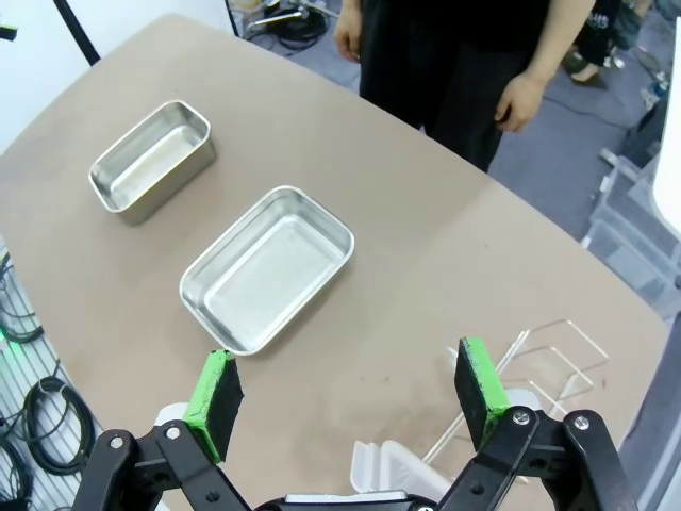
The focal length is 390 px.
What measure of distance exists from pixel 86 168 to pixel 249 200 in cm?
32.9

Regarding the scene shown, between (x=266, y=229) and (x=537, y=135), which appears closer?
(x=266, y=229)

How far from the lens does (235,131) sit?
556 millimetres

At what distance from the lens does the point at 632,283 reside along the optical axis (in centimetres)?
131.5

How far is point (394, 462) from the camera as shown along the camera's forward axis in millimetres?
313

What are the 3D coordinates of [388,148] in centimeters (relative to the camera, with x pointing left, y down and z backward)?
(-6.8, -16.4, -52.8)

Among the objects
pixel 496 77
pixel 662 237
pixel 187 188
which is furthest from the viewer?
pixel 662 237

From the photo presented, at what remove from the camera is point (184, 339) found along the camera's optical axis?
43.9cm

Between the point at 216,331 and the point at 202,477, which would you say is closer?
the point at 202,477

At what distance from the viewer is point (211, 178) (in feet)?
1.721

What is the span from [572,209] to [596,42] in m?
1.110

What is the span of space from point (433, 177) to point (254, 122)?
11.08 inches

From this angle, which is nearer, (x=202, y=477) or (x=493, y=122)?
(x=202, y=477)

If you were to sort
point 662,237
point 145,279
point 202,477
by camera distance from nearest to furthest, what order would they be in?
point 202,477
point 145,279
point 662,237

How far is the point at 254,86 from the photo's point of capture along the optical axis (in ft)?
1.941

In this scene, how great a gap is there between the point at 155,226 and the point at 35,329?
38.0 centimetres

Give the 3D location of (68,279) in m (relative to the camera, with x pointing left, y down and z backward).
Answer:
(0.405, 0.022, -0.477)

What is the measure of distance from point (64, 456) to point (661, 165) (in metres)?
1.195

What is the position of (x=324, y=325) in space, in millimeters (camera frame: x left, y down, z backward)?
(19, 69, -439)

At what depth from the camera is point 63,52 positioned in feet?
2.904

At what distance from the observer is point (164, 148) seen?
0.553 meters

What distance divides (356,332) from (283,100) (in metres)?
0.382

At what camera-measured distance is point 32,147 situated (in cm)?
59.4
